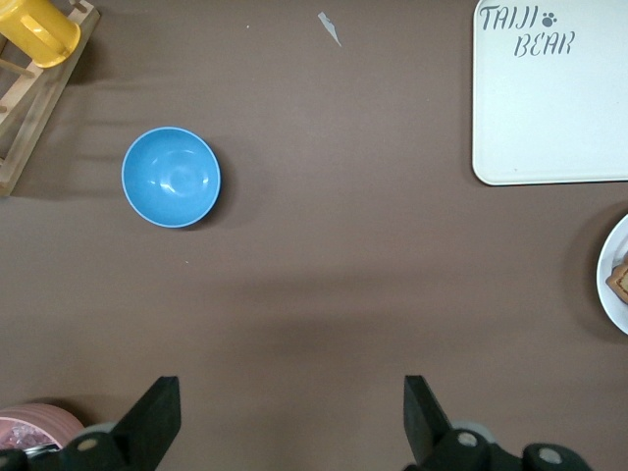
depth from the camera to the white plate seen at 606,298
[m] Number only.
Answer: 0.556
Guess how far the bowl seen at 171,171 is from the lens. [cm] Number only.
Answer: 54.5
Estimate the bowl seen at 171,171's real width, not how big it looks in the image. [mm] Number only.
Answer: 130
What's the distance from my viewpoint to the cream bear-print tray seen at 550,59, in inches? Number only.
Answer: 20.8
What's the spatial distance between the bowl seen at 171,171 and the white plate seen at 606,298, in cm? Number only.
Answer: 66.4
